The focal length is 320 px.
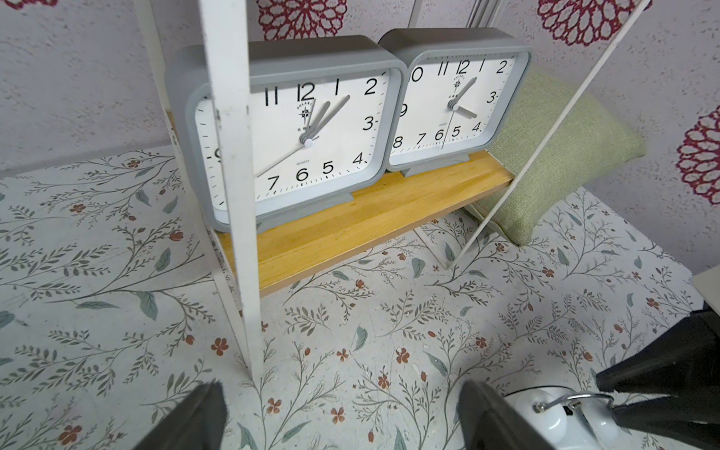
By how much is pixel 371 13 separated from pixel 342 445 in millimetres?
613

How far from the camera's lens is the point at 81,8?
1.183ft

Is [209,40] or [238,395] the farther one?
[238,395]

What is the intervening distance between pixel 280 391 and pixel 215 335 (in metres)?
0.088

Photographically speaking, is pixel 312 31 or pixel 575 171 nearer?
pixel 575 171

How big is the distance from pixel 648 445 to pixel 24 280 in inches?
27.65

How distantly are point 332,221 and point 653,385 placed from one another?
261 millimetres

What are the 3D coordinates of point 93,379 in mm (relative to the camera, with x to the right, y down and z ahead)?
(-244, 132, 284)

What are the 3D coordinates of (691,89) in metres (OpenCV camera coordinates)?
(0.565, -0.218, 0.557)

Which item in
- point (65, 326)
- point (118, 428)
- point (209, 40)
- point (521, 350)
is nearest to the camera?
point (209, 40)

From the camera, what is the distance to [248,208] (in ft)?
0.443

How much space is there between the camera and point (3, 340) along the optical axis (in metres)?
0.287

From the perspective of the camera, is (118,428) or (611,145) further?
(611,145)

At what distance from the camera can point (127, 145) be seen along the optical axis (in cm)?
48.4

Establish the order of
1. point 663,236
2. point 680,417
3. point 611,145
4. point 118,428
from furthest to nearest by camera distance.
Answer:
point 663,236, point 611,145, point 118,428, point 680,417

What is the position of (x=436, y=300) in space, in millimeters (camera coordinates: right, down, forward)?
(97, 91, 416)

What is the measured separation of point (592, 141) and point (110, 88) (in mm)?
710

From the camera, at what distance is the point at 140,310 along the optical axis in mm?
329

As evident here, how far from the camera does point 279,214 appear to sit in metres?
0.221

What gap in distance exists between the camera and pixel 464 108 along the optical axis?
28.9 cm

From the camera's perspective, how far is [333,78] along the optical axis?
7.28 inches

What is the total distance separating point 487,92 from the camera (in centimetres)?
29.5

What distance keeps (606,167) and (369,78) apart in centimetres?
54.5
